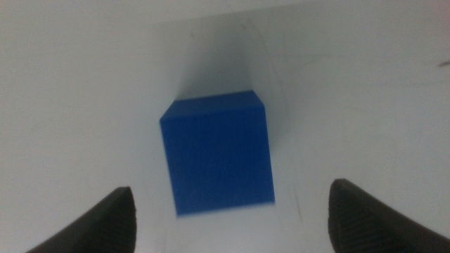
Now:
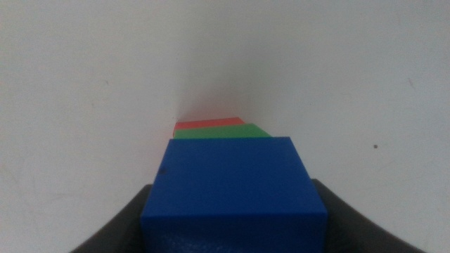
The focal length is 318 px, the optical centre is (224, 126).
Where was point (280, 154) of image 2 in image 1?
moved
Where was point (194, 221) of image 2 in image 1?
moved
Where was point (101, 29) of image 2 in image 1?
out of view
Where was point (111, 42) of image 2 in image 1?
out of view
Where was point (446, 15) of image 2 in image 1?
out of view
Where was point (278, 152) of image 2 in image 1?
moved
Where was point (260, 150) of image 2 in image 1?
moved
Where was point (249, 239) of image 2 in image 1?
moved
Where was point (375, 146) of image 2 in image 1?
out of view
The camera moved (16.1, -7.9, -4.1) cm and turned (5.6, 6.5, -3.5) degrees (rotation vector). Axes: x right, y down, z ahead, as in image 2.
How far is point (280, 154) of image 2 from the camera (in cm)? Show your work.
Same point in image 1: it moved, so can't triangulate
Depth ~ 13.7 cm
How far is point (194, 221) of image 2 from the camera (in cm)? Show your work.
Same point in image 1: it moved, so can't triangulate
Depth ~ 9.2 cm
